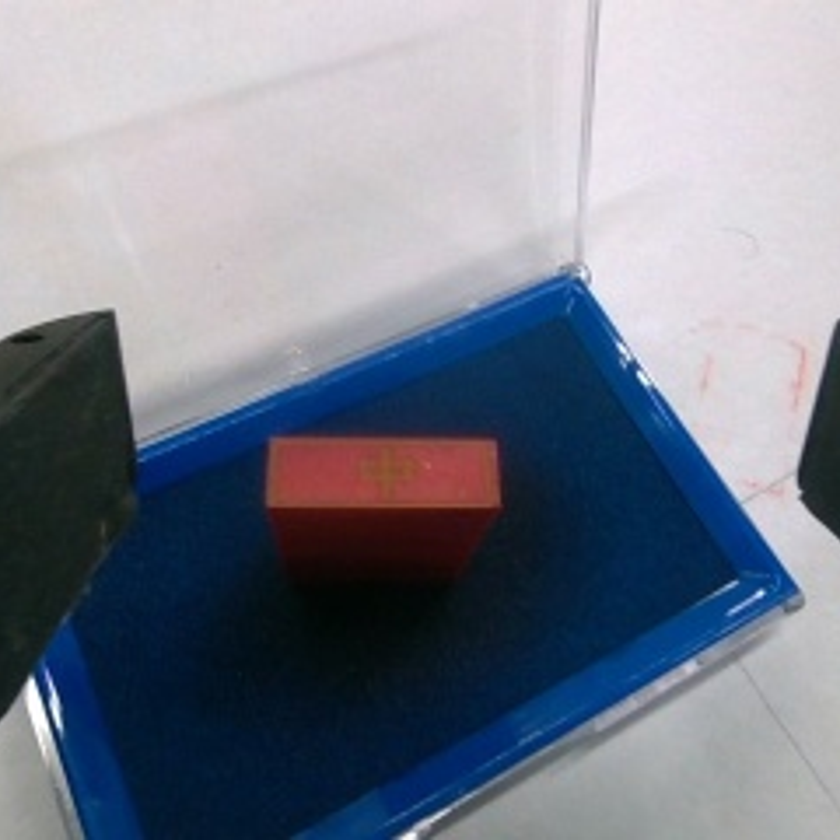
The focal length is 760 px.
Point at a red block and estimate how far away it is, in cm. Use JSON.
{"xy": [383, 505], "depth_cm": 10.4}
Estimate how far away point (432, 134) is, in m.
0.209
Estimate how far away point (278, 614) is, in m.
0.136
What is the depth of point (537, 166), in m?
0.207
